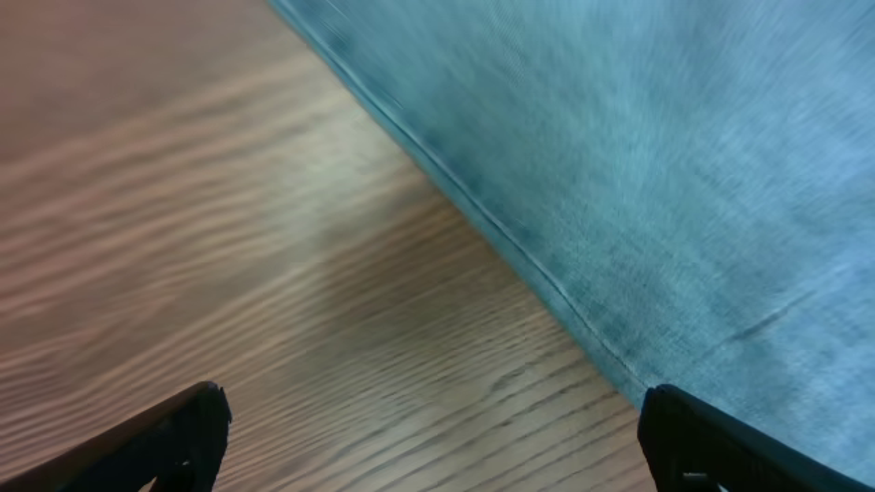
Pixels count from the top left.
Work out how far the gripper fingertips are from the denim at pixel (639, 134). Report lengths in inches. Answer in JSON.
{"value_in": 5.8}
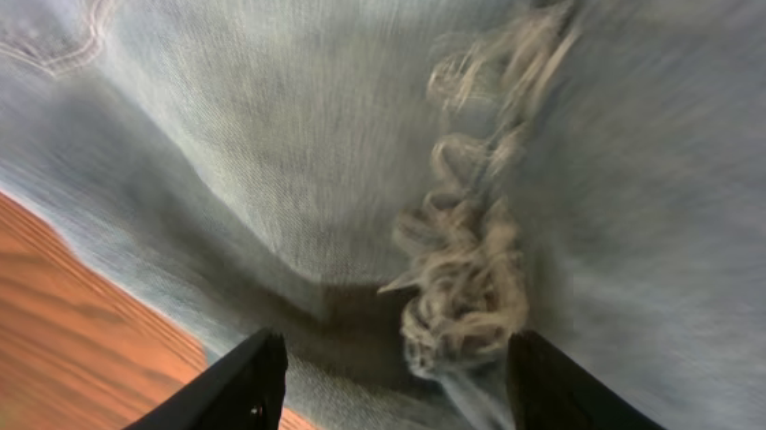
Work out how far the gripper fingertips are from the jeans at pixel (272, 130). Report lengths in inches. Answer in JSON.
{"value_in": 3.2}
